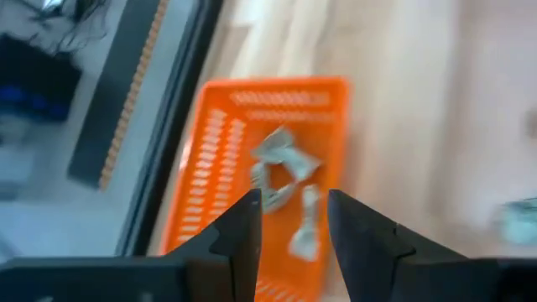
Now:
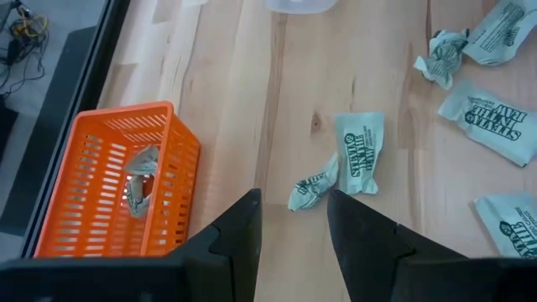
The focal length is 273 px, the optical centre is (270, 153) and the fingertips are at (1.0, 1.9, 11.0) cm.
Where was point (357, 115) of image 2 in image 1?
out of view
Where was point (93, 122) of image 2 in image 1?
[221, 94]
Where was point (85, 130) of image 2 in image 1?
[211, 103]
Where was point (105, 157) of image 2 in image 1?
[226, 136]
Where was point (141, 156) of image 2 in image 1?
[272, 139]
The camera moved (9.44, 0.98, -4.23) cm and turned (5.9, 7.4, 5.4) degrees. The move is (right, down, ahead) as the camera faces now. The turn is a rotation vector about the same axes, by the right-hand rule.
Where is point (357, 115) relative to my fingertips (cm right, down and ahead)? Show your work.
Match in image 1: out of view, so can't triangulate
Depth ≈ 20.4 cm
Right of the camera = (x - centre x) × depth / focal length = (357 - 270) × 20.4 / 273 = 6.5 cm
Down from the camera = (y - centre y) × depth / focal length = (115 - 153) × 20.4 / 273 = -2.8 cm
From the fingertips = (right, down, depth) - fingertips = (6.5, -2.8, 20.4) - (1.0, 1.9, 11.0) = (5.5, -4.7, 9.4) cm
Between the fingers? no
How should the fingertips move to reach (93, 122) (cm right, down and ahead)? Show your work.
Match in image 1: (221, 94)
Lens distortion: small
With the camera's turn undone = (221, 94) rotated by (-5.9, -7.4, -5.4) degrees = (180, 128)
Shift in x = 180 - 93 = 87 px
Pixels from centre = 180 - 270 = -90 px
Depth = (focal length × move right - pixels from centre × move ahead) / shift = (273 × 9.44 - (-90) × (-4.23)) / 87 = (2577.12 - 380.7) / 87 = 2196.42 / 87 = 25.2 cm
Right of the camera ≈ -16.6 cm
Down from the camera ≈ -3.0 cm
From the fingertips = (right, down, depth) - fingertips = (-16.6, -3.0, 25.2) - (1.0, 1.9, 11.0) = (-17.6, -4.9, 14.2) cm
Between the fingers? no
